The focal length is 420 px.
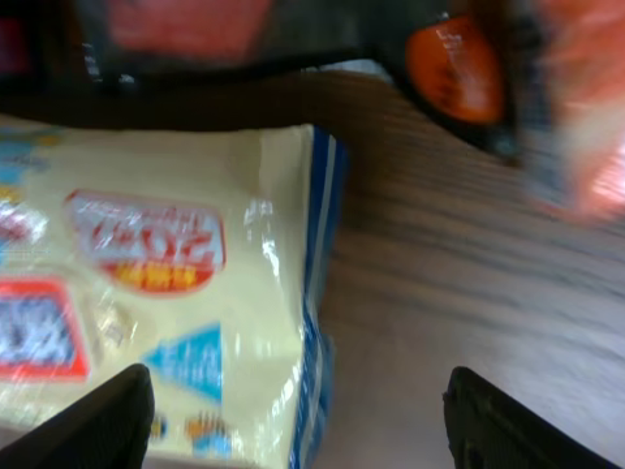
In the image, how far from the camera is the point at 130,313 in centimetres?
12.0

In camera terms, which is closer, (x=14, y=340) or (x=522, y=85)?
(x=522, y=85)

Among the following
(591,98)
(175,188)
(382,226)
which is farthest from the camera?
(382,226)

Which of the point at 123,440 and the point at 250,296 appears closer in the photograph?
the point at 123,440

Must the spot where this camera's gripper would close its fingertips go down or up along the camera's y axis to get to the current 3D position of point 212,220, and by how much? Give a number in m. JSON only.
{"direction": "up", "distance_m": 0.038}

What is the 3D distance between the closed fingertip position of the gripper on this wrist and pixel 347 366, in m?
0.06

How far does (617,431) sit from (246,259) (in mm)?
132

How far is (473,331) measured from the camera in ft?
0.44

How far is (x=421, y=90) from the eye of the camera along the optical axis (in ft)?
0.27

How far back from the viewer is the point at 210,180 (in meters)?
0.11

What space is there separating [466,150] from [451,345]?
6.3 centimetres

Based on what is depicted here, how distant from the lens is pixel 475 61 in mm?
78

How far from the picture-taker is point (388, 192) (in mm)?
124

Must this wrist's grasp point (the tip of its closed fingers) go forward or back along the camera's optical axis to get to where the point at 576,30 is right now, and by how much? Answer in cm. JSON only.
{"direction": "back", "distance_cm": 2.1}

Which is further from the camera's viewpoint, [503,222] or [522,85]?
[503,222]

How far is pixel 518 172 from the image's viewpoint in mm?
115

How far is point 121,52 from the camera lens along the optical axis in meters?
0.11

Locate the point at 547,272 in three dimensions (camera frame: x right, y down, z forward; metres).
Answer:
(0.068, 0.011, 0.124)

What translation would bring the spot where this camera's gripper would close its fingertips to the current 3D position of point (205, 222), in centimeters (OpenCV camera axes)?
(-2.4, -3.8, 1.4)

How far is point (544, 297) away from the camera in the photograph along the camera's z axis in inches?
4.99

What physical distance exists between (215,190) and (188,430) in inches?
3.09

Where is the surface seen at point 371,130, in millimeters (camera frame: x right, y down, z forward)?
(16, -29, 118)

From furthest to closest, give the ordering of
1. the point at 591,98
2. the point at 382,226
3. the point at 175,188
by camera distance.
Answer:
the point at 382,226, the point at 175,188, the point at 591,98

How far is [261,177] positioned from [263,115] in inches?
0.99

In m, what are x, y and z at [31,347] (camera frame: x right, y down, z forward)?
(-0.086, 0.035, 0.126)
